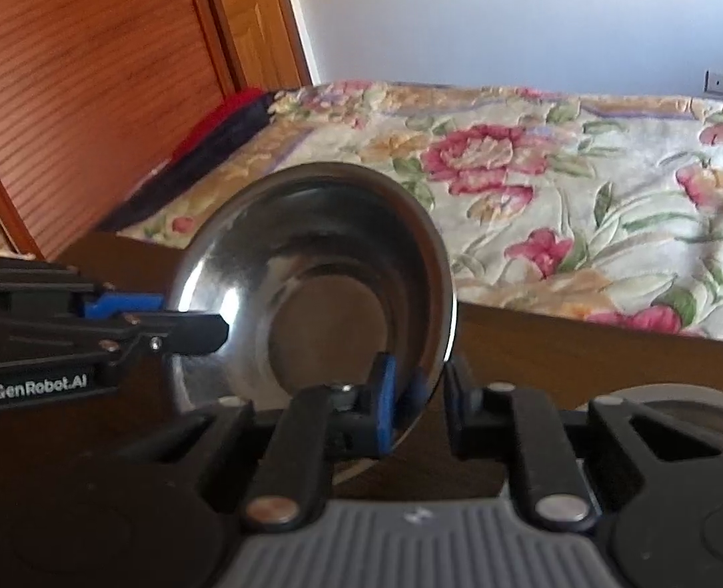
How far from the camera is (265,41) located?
1.942m

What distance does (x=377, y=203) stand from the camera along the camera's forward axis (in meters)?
0.172

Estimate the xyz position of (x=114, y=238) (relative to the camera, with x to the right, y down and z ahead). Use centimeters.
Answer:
(-26.7, -5.4, 48.4)

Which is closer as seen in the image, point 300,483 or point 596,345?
point 300,483

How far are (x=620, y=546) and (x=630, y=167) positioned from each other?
91.5 cm

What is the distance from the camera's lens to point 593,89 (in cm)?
160.7

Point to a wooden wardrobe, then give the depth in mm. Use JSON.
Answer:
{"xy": [18, 46], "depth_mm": 713}

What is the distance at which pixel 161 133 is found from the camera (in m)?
1.087

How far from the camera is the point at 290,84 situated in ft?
6.971

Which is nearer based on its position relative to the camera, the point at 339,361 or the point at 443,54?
the point at 339,361

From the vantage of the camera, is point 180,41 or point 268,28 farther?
point 268,28

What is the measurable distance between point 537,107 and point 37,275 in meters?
1.081

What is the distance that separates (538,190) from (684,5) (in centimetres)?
117.3

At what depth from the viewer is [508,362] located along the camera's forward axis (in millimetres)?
253

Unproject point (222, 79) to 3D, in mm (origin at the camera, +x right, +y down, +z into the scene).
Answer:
(-382, -558, 1196)

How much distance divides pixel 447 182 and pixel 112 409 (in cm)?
72.4

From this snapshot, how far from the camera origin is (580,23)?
146.0 centimetres

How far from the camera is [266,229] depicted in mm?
195
